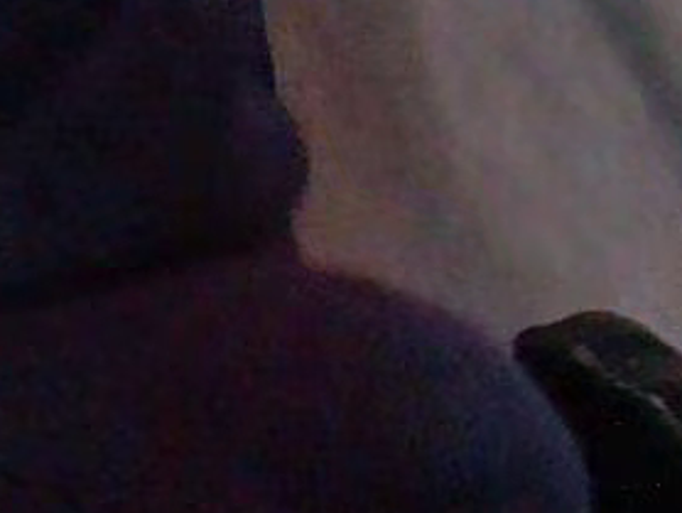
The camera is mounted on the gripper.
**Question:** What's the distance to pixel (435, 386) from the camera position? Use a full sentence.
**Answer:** The distance from the camera to pixel (435, 386) is 62 mm.

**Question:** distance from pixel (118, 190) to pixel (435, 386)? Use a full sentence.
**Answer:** The vector from pixel (118, 190) to pixel (435, 386) has a length of 23 mm.

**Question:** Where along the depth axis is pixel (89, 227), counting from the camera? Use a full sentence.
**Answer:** The estimated depth of pixel (89, 227) from the camera is 58 mm.

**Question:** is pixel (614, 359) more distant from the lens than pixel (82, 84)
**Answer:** Yes.

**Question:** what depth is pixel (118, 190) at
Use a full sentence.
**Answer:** Pixel (118, 190) has a depth from the camera of 58 mm.

